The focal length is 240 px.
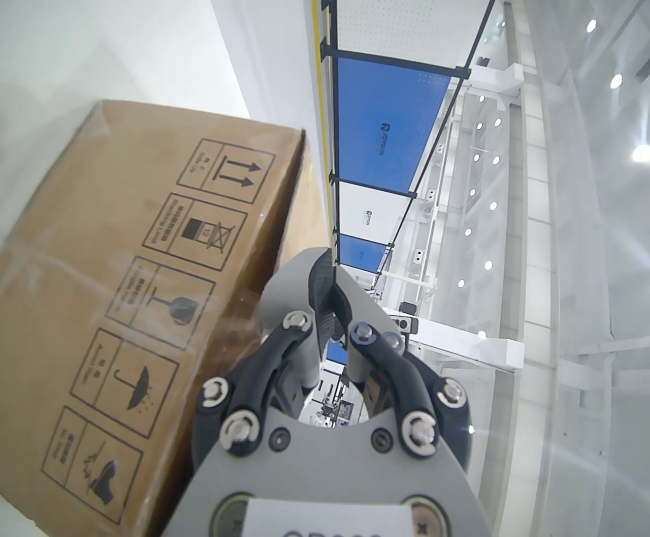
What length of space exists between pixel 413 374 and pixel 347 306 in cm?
3.6

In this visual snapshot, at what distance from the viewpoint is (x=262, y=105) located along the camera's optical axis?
4.657 feet

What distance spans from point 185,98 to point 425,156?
2820 millimetres

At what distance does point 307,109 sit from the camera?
206.2 cm

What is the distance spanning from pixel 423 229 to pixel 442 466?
21.492 feet

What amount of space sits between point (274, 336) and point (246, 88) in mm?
1558

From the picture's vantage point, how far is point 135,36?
0.557 feet

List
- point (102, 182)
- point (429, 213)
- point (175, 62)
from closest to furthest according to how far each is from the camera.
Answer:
point (102, 182) → point (175, 62) → point (429, 213)

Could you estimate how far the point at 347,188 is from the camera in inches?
132.07

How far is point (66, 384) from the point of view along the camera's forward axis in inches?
4.00

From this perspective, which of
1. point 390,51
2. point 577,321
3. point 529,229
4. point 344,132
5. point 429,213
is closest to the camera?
point 390,51

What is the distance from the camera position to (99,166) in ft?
0.459

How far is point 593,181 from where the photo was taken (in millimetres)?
3643

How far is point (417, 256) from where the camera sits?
606.2cm

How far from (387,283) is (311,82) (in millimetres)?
4923

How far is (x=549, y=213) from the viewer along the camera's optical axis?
4.506 meters

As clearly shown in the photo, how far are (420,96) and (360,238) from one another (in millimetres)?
2457

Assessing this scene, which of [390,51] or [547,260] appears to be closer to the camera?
[390,51]

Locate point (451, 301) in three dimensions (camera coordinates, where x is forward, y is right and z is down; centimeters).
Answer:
(578.0, 288.6, 78.6)

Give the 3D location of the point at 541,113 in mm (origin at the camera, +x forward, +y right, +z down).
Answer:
(4802, 4475, -3304)

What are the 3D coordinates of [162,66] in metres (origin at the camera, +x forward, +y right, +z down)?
(0.199, -0.148, -0.176)

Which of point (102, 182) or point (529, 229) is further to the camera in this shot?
point (529, 229)

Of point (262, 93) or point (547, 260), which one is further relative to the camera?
point (547, 260)
